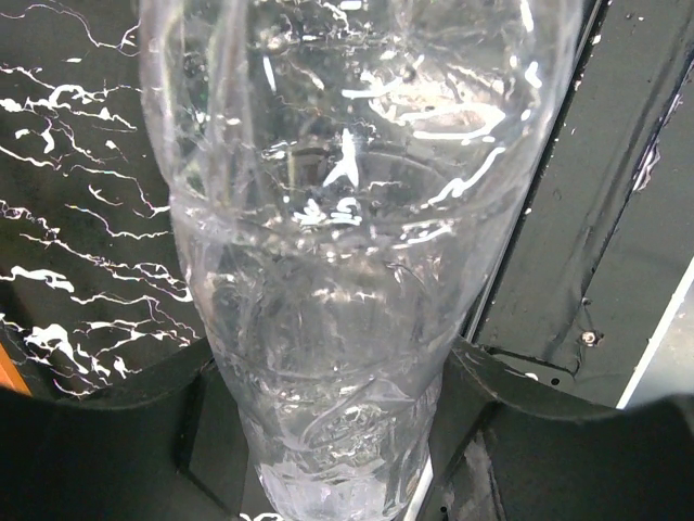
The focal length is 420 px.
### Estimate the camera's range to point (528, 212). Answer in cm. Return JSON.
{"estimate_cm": 29.6}

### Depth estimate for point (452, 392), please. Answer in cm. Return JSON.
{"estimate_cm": 9.8}

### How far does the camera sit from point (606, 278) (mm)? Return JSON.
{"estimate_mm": 300}

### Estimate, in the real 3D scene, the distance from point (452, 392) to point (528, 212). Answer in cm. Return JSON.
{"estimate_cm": 23.3}

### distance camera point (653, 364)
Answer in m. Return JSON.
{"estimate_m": 0.316}

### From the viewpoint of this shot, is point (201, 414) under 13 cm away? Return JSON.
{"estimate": true}

